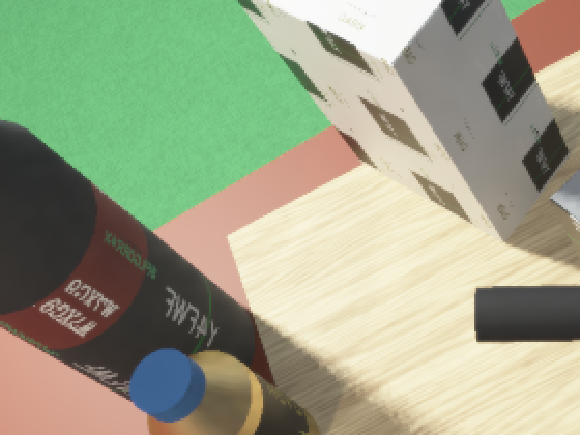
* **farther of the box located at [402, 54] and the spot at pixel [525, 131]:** spot at pixel [525, 131]
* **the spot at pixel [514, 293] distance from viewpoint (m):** 0.432
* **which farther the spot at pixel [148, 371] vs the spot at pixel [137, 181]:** spot at pixel [137, 181]
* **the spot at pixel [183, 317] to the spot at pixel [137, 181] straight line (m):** 1.335
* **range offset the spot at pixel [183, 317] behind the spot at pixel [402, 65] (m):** 0.107
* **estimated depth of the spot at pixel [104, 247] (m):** 0.533
